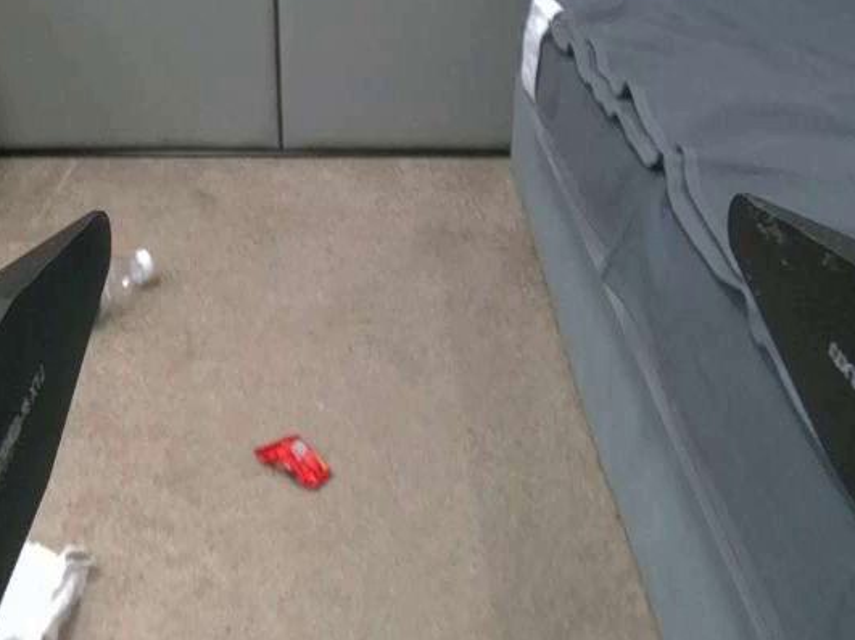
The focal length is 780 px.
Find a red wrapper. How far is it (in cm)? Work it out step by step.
Location: (287, 454)
Edge pixels: (270, 443), (329, 477)
Apparent size = sqrt((329 - 270)^2 + (477 - 443)^2) = 68 px
True size ≈ 7.1 cm
Depth = focal length * true size / apparent size = 780 * 7.1 / 68 = 81.4 cm
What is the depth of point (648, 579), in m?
0.672
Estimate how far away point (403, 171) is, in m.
1.303
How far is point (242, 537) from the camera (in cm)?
74.1
